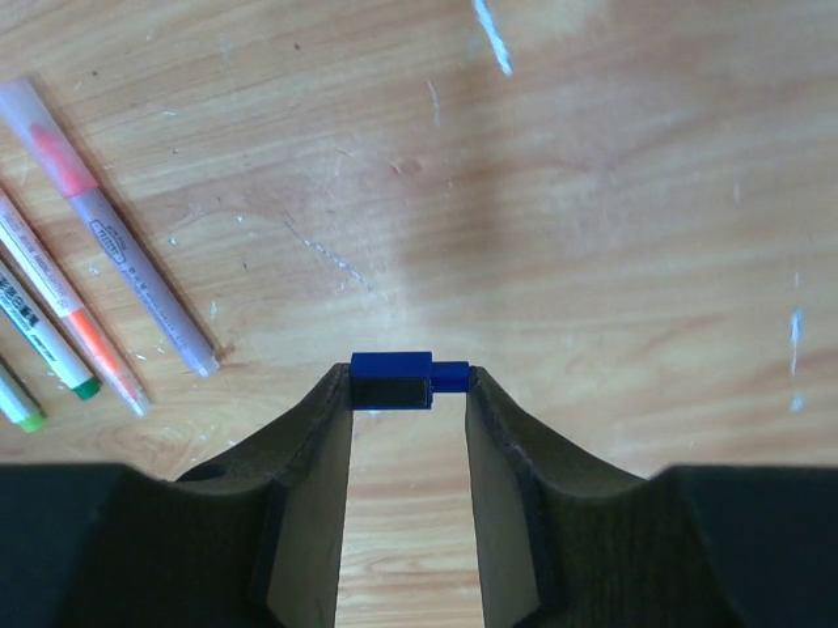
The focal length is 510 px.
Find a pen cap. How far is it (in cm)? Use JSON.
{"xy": [24, 111], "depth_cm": 16.8}
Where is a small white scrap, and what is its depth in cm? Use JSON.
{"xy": [507, 71], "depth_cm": 15.1}
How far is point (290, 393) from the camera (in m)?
0.214
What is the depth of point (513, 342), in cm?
19.0
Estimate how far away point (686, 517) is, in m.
0.038
